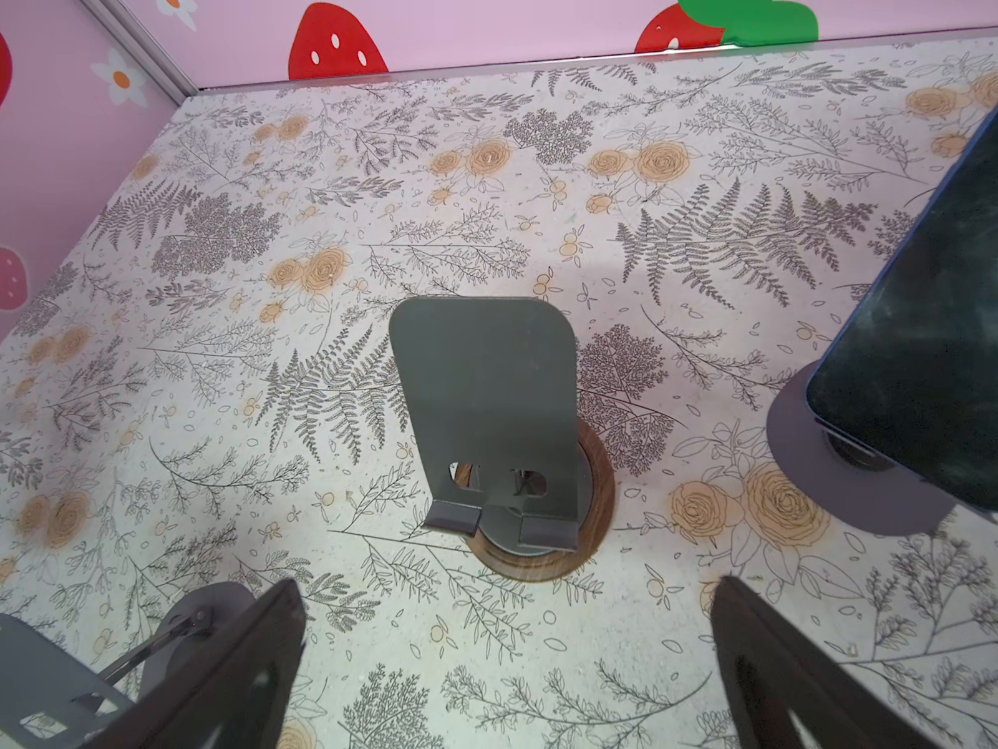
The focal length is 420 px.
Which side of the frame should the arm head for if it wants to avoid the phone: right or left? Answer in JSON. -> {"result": "left"}
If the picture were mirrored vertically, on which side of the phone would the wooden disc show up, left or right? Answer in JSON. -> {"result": "left"}
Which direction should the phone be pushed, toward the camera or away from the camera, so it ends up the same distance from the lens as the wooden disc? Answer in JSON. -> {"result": "away from the camera"}
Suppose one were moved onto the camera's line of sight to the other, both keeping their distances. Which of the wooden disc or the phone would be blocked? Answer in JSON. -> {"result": "the wooden disc"}
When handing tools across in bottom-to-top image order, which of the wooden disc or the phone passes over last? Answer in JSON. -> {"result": "the phone"}
